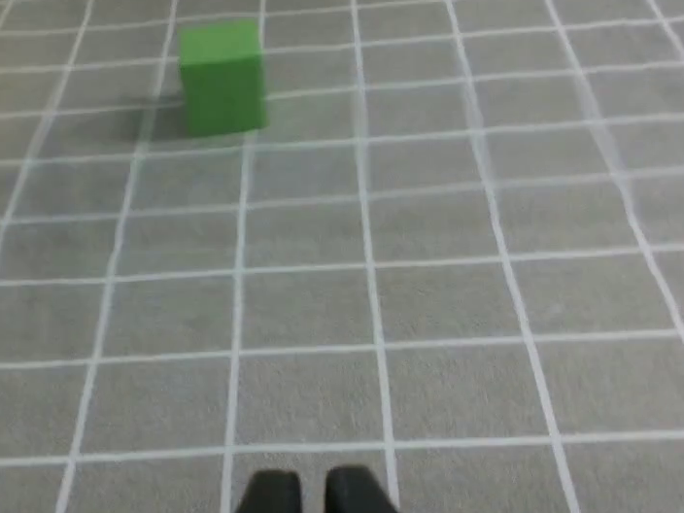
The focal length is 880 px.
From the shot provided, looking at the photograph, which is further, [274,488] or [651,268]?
[651,268]

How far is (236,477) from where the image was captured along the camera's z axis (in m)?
0.26

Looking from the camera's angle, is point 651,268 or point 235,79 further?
point 235,79

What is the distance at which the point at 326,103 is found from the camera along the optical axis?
41.5 cm

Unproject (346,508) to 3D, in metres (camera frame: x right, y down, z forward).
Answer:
(0.001, 0.029, 0.100)

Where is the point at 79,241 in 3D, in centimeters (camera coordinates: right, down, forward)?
(-10.5, -0.6, 34.6)

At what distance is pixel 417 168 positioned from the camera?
37.3 cm

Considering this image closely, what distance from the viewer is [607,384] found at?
28.0cm

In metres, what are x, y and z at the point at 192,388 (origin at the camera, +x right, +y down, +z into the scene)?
(-0.049, 0.043, 0.284)

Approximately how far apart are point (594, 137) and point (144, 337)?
8.16 inches

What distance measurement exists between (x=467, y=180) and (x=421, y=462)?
143mm

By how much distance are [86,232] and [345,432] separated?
0.480 feet

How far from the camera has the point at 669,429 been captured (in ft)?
0.87

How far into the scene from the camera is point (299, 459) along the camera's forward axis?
26.2cm

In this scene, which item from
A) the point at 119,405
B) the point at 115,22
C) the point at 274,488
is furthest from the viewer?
the point at 115,22

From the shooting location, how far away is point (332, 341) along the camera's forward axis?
0.30m

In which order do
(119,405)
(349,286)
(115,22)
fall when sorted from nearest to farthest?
(119,405) → (349,286) → (115,22)

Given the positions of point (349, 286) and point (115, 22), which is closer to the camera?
point (349, 286)

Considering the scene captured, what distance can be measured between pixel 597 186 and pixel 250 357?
158mm

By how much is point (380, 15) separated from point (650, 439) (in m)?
0.29

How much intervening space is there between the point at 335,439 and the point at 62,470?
0.276 feet

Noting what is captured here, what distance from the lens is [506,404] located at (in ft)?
0.90

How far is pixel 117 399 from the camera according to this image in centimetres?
28.1
